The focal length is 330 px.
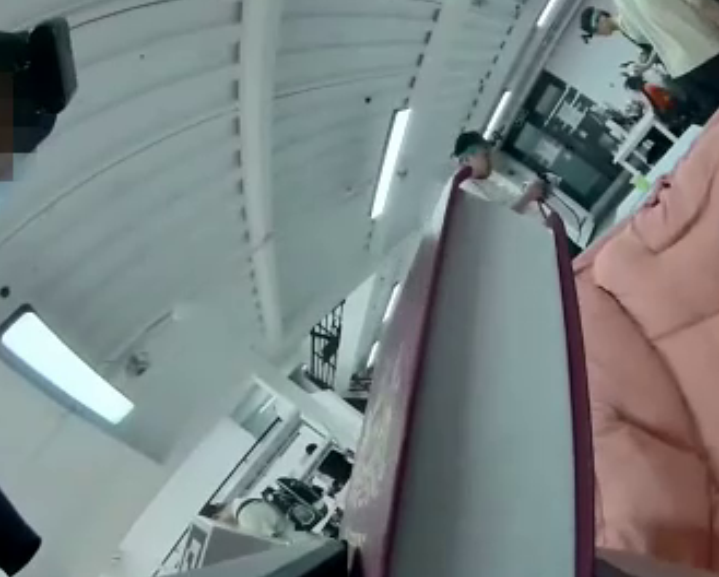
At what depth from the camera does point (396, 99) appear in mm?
3472

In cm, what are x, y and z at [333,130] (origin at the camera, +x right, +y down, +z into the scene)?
(-27.0, -142.3, 307.6)

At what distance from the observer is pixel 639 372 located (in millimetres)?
403

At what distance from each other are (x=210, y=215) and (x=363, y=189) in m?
2.073

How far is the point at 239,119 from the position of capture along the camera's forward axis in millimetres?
2230

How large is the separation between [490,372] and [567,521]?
4.3 cm

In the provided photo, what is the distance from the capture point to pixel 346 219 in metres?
4.249

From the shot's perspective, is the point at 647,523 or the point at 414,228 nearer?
the point at 647,523

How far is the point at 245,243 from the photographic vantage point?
9.971 ft

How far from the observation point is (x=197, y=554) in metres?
0.154

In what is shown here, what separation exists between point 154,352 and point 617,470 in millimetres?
3166

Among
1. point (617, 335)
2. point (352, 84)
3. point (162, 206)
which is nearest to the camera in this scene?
point (617, 335)

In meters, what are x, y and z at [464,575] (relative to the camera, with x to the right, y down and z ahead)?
(0.019, 0.059, 0.049)

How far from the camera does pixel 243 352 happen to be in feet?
13.084

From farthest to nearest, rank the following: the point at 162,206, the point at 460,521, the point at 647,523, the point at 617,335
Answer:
1. the point at 162,206
2. the point at 617,335
3. the point at 647,523
4. the point at 460,521

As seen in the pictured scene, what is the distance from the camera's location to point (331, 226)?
4.066 m

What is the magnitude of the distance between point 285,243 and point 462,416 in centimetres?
358.9

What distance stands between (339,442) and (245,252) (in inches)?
84.88

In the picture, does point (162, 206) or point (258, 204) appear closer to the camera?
point (162, 206)

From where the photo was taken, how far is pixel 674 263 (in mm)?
375

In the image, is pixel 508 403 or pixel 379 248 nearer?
pixel 508 403

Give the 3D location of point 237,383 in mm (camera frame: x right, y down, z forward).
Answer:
(-1476, 1049, 3847)

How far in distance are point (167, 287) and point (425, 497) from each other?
9.394ft
